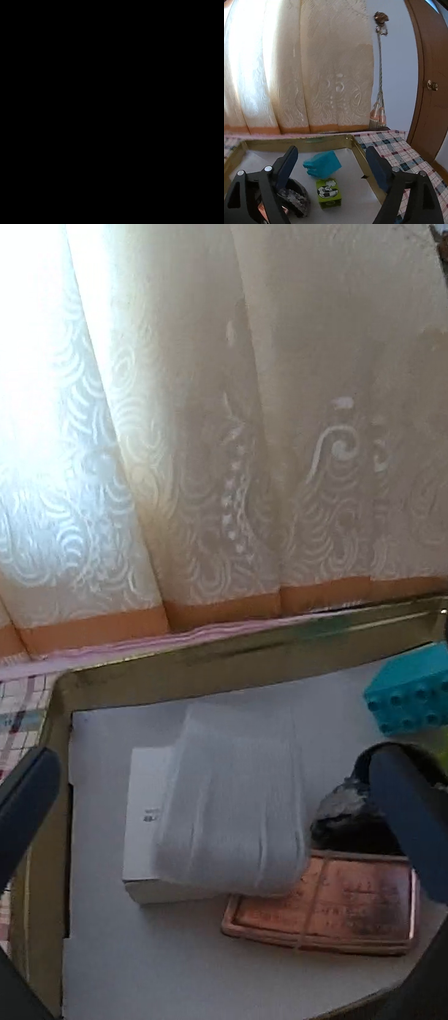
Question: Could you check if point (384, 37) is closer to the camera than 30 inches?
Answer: Yes.

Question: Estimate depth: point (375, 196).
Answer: 4.8 inches.

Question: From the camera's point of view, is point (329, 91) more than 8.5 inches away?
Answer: Yes.

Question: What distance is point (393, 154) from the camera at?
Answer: 9.2 inches.

